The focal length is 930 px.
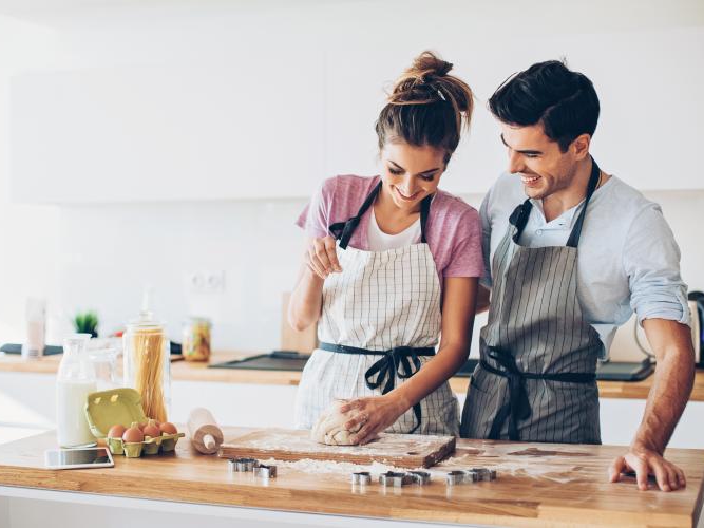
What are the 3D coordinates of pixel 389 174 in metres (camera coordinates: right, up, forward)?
(0.08, 0.20, 2.05)

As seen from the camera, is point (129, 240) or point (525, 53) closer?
point (525, 53)

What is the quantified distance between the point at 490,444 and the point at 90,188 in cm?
246

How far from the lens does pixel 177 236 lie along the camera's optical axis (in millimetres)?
4154

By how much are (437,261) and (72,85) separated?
7.65 feet

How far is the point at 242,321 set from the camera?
405cm

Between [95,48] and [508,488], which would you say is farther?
[95,48]

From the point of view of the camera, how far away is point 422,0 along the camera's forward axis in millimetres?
3686

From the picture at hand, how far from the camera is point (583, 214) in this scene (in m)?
2.04

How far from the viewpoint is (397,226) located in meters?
2.19

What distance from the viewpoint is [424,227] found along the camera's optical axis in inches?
84.6

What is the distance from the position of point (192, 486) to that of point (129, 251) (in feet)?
9.11

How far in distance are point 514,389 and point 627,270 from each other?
37cm

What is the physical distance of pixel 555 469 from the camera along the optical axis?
168cm

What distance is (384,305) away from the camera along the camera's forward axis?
83.4 inches

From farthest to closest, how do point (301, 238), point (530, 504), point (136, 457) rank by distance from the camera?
point (301, 238)
point (136, 457)
point (530, 504)

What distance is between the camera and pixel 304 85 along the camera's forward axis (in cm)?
352

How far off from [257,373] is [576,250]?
1614mm

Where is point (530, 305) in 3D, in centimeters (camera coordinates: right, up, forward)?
(41, -9, 212)

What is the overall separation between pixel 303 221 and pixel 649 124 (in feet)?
4.59

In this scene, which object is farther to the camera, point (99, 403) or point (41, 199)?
point (41, 199)

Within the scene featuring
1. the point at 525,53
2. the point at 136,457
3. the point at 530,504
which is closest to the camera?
the point at 530,504

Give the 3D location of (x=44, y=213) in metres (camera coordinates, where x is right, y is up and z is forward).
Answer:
(-1.45, 0.24, 4.41)
